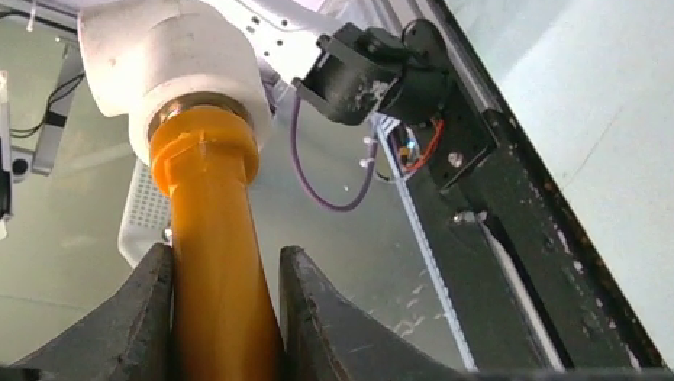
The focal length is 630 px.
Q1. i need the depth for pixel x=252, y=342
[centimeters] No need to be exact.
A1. Approximately 11 cm

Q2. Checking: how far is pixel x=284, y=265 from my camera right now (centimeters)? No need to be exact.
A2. Approximately 13 cm

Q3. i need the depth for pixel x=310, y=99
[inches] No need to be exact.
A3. Approximately 23 in

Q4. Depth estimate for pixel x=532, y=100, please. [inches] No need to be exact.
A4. Approximately 22 in

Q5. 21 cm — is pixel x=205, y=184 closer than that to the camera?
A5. Yes

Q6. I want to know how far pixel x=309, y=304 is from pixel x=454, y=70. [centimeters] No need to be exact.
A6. Approximately 57 cm

